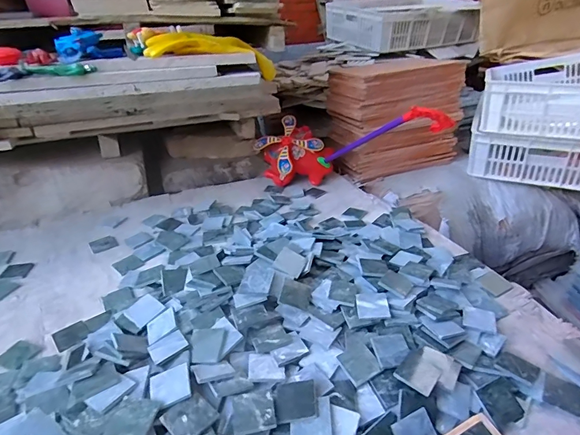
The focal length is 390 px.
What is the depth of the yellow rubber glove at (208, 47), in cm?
90.9
